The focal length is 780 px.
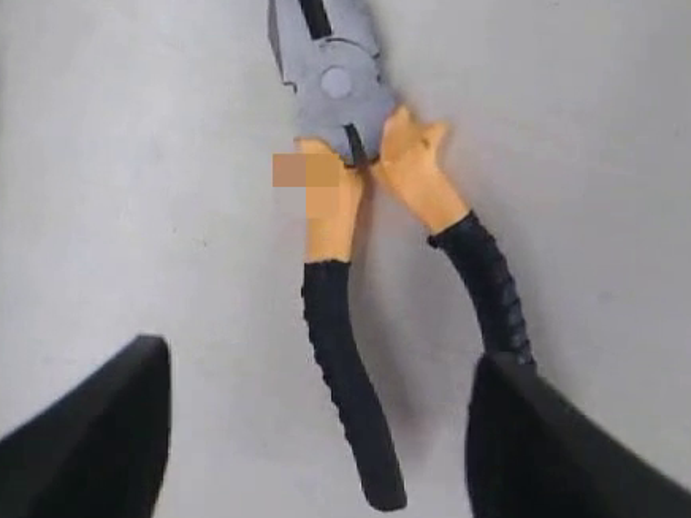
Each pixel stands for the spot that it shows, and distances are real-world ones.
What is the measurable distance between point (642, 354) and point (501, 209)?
54mm

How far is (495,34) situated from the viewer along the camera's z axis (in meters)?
0.200

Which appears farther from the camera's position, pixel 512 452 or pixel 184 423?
pixel 184 423

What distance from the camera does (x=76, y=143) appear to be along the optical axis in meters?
0.211

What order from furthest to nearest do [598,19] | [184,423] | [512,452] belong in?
1. [184,423]
2. [598,19]
3. [512,452]

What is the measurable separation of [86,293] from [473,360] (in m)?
0.110

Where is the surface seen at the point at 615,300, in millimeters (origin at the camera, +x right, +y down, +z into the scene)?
(72, 11, 214)

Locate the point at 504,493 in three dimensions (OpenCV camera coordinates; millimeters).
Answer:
(21, 30, 106)

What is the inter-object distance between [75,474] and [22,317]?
159mm

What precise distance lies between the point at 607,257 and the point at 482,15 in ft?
0.235

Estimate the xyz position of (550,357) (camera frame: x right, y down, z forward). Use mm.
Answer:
(55, 26, 218)

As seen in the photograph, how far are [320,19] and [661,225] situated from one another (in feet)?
0.339

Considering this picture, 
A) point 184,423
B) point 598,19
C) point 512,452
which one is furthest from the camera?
point 184,423

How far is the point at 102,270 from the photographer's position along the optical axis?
219 millimetres

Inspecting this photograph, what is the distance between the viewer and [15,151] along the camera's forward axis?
0.212 meters

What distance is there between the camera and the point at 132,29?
0.204 m

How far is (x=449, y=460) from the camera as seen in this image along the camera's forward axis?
0.226 metres

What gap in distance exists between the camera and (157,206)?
0.701 ft

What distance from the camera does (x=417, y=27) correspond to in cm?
20.0

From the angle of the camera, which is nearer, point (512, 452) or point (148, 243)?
point (512, 452)

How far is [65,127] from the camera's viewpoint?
21.0 centimetres

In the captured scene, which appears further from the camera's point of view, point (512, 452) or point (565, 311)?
point (565, 311)

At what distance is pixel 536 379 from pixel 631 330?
116mm
